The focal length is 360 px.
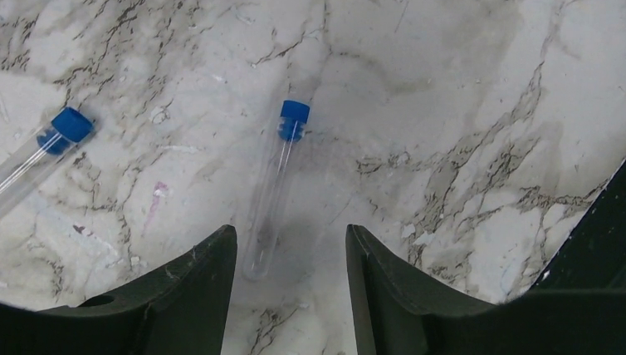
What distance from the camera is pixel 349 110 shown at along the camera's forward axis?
0.179m

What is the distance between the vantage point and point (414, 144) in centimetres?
18.7

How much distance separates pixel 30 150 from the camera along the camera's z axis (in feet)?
0.498

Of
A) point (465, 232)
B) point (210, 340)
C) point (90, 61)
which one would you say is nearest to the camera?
point (210, 340)

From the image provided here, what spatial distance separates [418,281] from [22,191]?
0.165 m

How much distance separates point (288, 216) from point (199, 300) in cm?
8.6

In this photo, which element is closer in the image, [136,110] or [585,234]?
[136,110]

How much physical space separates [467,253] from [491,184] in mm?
40

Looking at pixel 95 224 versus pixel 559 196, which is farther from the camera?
pixel 559 196

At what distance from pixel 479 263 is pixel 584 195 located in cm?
7.7

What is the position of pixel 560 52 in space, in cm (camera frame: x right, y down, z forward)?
(13.8, -6.9, 20.1)

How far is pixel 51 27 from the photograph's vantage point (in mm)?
151

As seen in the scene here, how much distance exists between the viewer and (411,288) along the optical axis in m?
0.082

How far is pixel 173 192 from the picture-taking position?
0.165 meters

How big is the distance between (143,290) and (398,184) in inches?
5.40

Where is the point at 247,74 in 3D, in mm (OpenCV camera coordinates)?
(-30, -48, 168)

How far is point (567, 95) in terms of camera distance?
0.204 metres

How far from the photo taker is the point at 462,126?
0.192m

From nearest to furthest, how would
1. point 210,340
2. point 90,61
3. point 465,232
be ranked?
point 210,340 < point 90,61 < point 465,232

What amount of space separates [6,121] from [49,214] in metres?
0.042

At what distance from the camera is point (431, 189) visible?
191 mm

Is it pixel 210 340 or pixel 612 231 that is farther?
pixel 612 231

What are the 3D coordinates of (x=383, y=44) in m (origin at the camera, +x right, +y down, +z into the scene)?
(0.035, -0.066, 0.181)
